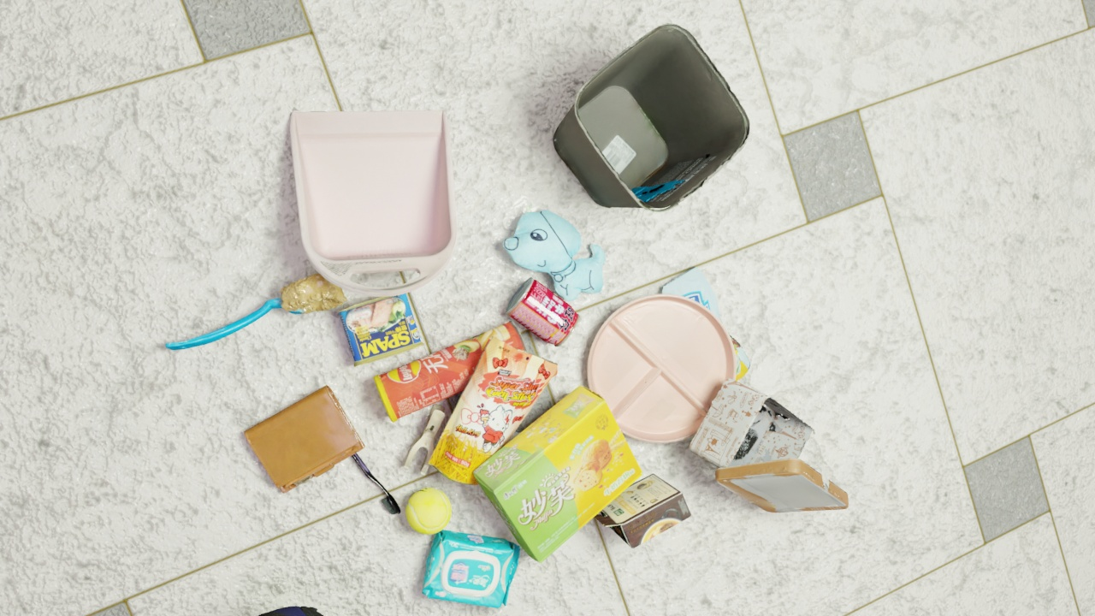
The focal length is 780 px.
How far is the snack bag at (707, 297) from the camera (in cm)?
123.2
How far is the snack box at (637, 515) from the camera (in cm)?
117.5
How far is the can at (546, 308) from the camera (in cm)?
115.5
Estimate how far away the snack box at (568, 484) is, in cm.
113.5
